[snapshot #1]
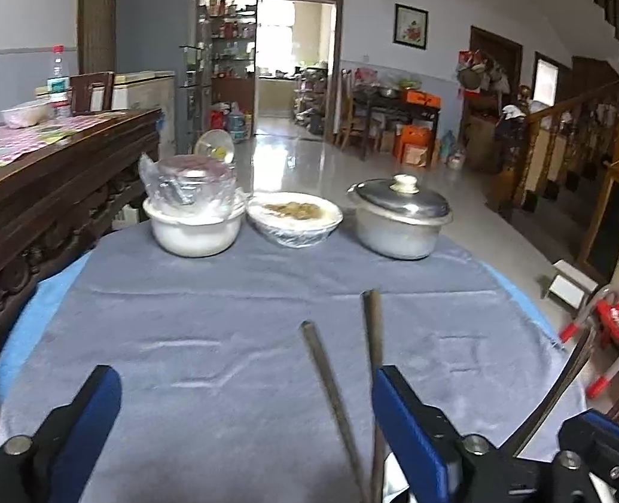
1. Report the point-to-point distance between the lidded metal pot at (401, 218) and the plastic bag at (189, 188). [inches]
14.5 inches
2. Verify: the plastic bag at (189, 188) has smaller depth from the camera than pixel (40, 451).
No
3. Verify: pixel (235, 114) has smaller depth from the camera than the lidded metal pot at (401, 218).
No
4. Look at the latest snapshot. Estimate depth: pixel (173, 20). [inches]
94.4 inches
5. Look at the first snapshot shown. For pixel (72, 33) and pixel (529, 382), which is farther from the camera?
Pixel (72, 33)
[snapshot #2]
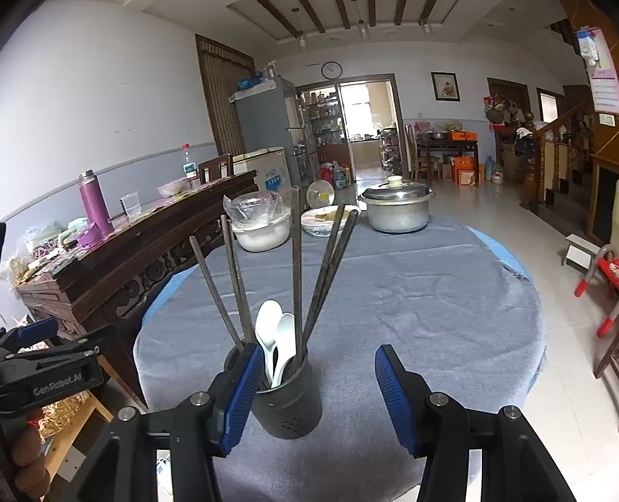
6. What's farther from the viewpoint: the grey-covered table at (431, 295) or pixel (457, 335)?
The grey-covered table at (431, 295)
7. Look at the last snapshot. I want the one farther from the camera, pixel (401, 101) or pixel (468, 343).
Pixel (401, 101)
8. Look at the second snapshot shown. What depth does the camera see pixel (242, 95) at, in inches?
111.4 inches
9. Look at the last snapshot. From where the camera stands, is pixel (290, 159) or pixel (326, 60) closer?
Pixel (290, 159)
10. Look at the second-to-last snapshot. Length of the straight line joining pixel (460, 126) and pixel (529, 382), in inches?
203.1 inches
